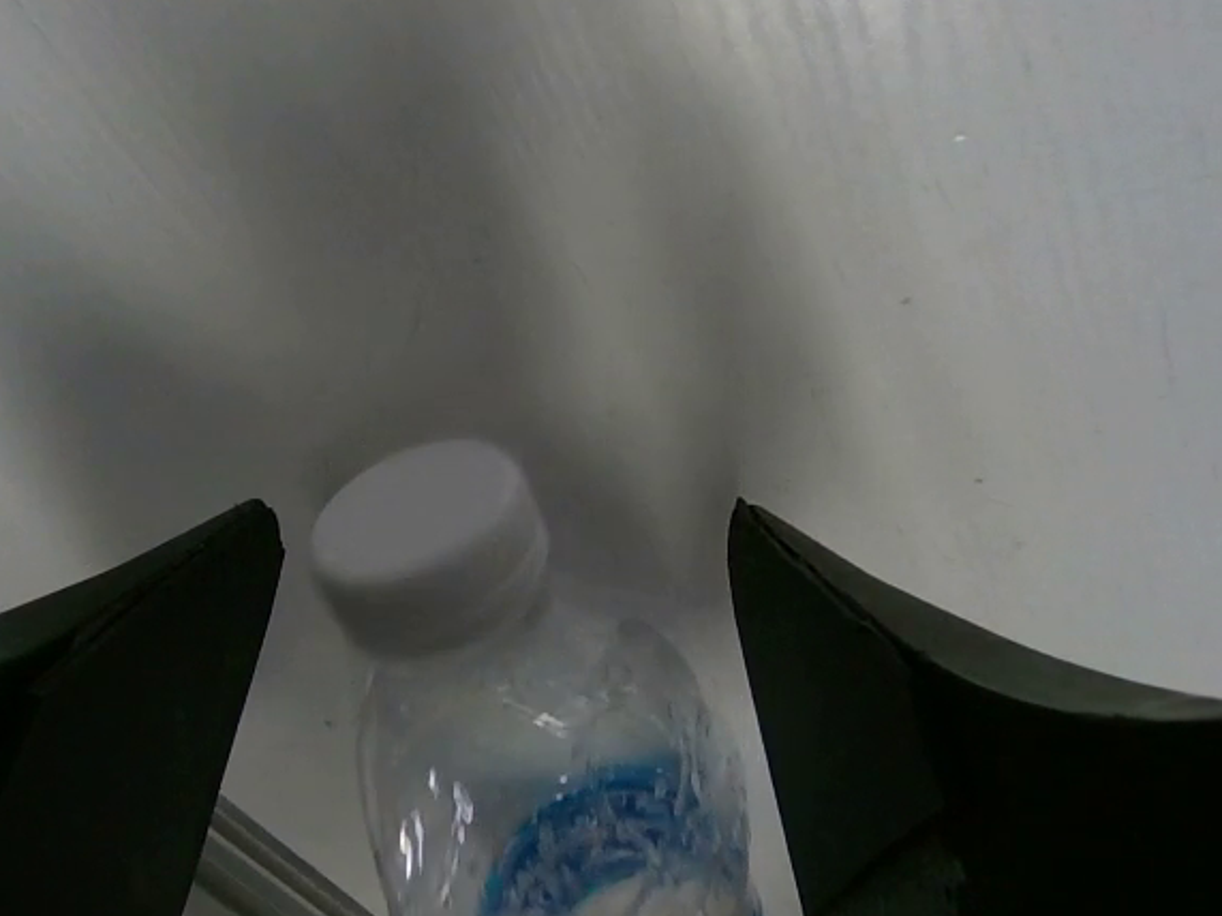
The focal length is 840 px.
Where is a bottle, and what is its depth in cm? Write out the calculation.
Position in the image: (548, 767)
Edges: (361, 733), (685, 664)
Apparent size = sqrt((685 - 361)^2 + (733 - 664)^2) = 331 px
Real size ≈ 7.5 cm
Distance from the camera = focal length * real size / apparent size = 840 * 7.5 / 331 = 19.0 cm
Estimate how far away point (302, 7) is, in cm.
10.8
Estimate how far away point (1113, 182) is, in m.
0.119
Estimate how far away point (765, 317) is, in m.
0.132
